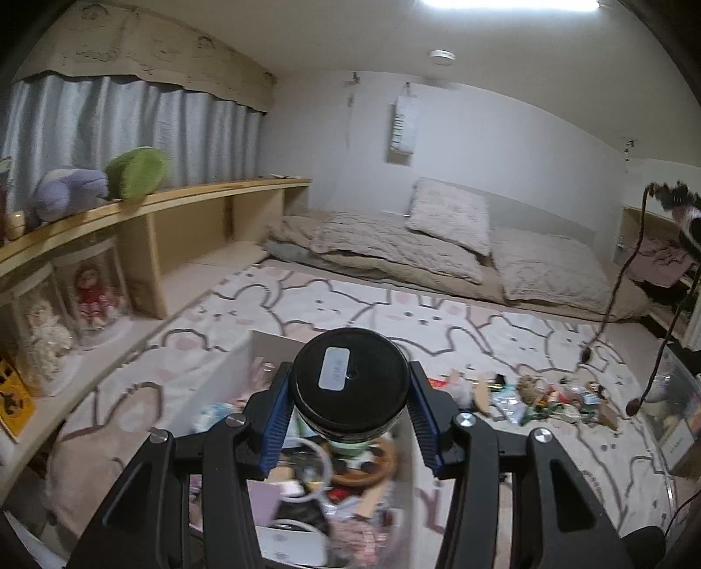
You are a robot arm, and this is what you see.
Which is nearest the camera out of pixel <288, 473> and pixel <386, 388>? Pixel <386, 388> is nearer the lens.
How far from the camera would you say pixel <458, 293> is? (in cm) Depth: 93.0cm.
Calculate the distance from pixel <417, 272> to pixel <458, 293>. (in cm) The distance is about 17.6cm.
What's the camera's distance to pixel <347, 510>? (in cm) 21.8cm from the camera.
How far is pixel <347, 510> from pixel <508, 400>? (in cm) Just about 39.9cm.
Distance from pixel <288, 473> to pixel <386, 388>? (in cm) Around 24.3cm.
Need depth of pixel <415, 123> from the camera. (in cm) 101.0cm or so.
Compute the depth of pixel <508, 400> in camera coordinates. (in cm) Somewhere near 44.6cm.
